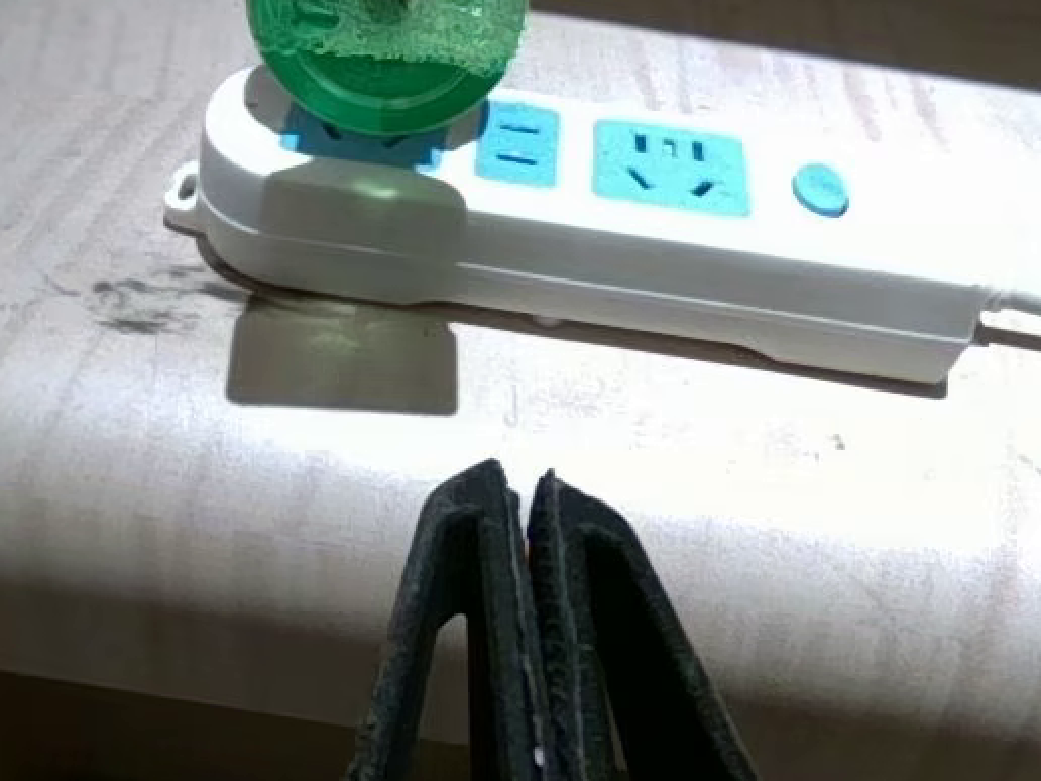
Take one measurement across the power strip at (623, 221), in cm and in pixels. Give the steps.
True size ≈ 16.1 cm
Opposite edges: (198, 157), (962, 273)
Apparent size = √((962 − 198)² + (273 − 157)²) = 773 px
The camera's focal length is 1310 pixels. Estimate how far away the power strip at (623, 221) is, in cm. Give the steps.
Distance = focal length × true size / apparent size = 1310 × 16.1 / 773 = 27.3 cm
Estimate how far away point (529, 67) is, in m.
0.375
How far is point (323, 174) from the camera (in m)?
0.264
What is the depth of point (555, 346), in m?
0.288
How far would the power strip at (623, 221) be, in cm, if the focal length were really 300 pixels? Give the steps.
Distance = focal length × true size / apparent size = 300 × 16.1 / 773 = 6.2 cm
